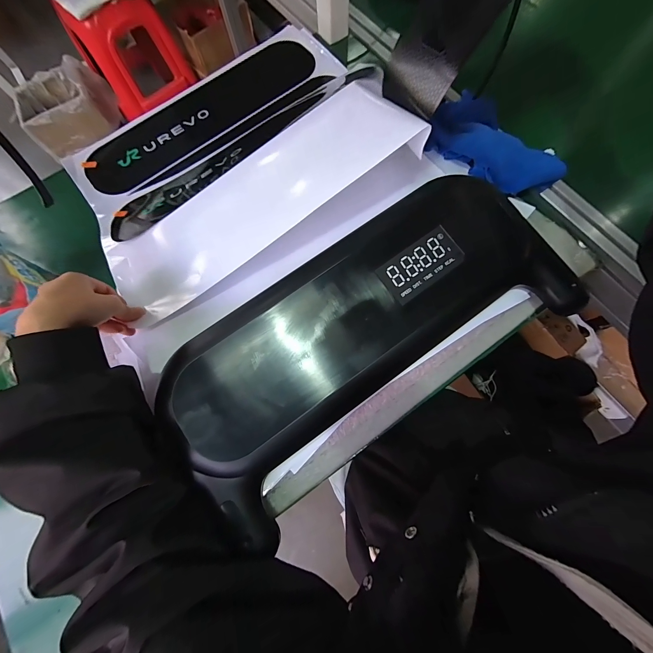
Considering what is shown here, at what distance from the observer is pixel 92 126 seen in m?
1.253

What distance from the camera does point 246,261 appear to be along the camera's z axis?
35.2 cm

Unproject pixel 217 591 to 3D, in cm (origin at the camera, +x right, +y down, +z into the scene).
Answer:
(-8.4, 20.6, 22.3)

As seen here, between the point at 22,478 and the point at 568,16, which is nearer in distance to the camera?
the point at 22,478

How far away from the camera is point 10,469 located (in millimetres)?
206

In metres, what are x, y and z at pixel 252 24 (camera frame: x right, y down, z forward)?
(-0.327, -1.336, 1.275)

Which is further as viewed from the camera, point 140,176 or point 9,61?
point 9,61

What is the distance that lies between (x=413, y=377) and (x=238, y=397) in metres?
0.194

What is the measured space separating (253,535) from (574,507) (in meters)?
0.259

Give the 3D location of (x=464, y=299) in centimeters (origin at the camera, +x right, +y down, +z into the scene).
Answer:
(16.4, -3.3, 34.3)

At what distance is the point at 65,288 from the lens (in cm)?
27.4

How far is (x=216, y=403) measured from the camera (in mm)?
289

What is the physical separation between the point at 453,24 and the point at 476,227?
0.206 metres

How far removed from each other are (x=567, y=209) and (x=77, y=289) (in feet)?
1.964

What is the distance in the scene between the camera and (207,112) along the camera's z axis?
0.471 meters

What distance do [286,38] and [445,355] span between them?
0.607m

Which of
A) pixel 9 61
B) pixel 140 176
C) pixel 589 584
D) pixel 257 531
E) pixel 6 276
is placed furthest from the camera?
pixel 9 61

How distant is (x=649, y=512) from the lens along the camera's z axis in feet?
0.498

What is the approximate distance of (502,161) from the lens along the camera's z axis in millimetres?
382

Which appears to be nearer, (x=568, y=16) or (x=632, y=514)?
(x=632, y=514)

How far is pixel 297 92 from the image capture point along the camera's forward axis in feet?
1.552

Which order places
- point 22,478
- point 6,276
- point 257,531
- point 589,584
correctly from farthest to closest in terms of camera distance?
point 6,276
point 257,531
point 22,478
point 589,584

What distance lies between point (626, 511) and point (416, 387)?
189mm
